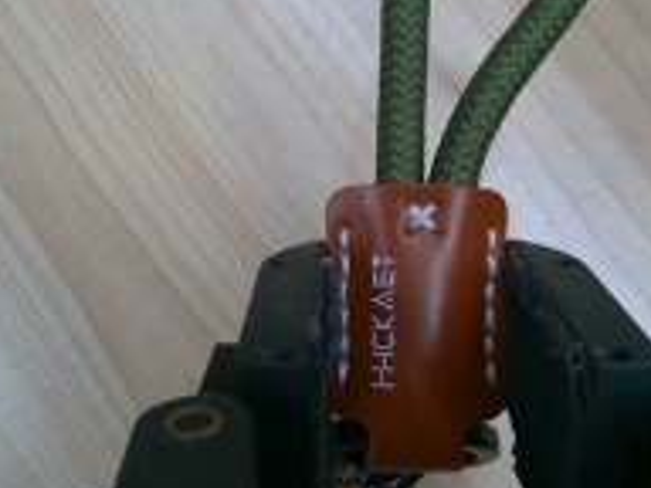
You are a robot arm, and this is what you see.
- Is the separation between the spot at pixel 639,357 and the camera under 10cm?
- Yes.
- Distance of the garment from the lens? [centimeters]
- This photo doesn't show any garment.
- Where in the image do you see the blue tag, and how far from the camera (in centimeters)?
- The camera can't see the blue tag from here.
- Depth reading at the brown leather tag? [centimeters]
- 8.3cm.
- How far is the spot at pixel 106,462 from me, looking through this camera? [centimeters]
- 16.2cm.
